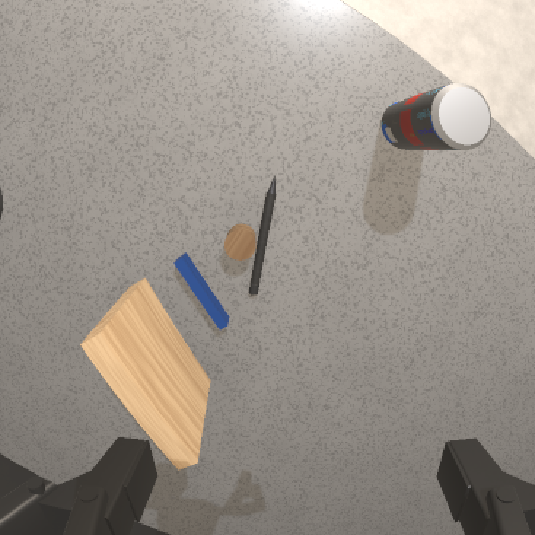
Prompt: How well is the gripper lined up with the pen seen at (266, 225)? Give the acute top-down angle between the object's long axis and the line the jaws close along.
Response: approximately 79 degrees

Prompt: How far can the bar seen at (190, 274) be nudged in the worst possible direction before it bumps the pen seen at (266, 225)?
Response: approximately 34 mm

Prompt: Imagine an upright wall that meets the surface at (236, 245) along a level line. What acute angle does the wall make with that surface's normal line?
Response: approximately 0 degrees

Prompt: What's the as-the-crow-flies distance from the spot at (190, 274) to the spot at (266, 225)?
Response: approximately 91 mm

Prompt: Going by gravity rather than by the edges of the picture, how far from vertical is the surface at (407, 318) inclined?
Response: approximately 90 degrees

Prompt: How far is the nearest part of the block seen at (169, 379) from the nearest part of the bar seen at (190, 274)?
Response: approximately 44 mm

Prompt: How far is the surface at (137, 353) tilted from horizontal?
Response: approximately 90 degrees

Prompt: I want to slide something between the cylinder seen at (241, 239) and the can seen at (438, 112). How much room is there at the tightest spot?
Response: approximately 168 mm

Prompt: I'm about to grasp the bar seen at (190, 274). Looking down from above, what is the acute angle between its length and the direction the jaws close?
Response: approximately 60 degrees

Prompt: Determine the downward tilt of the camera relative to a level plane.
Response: approximately 74 degrees

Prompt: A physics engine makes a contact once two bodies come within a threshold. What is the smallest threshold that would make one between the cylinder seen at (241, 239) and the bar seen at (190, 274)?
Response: approximately 43 mm

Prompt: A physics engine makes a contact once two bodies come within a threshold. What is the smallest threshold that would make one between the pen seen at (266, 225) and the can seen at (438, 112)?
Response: approximately 120 mm

